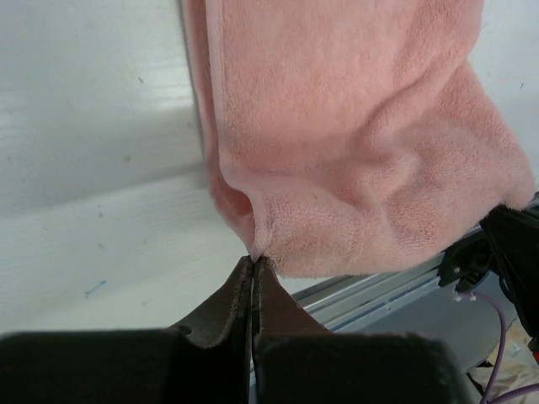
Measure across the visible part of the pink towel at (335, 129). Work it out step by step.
Physical size ≈ 17.7 cm
Endpoints: (205, 145), (496, 110)
Size in pixels = √((496 − 205)² + (145 − 110)²) = 293 px
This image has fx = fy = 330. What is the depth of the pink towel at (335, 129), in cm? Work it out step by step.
Distance from the camera = focal length × physical size ÷ size in pixels = 330 × 17.7 ÷ 293 = 19.9 cm
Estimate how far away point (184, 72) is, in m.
0.161
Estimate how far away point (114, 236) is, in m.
0.189
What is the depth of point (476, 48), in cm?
24.9
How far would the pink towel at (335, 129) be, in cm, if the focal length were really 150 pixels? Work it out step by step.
Distance from the camera = focal length × physical size ÷ size in pixels = 150 × 17.7 ÷ 293 = 9.1 cm
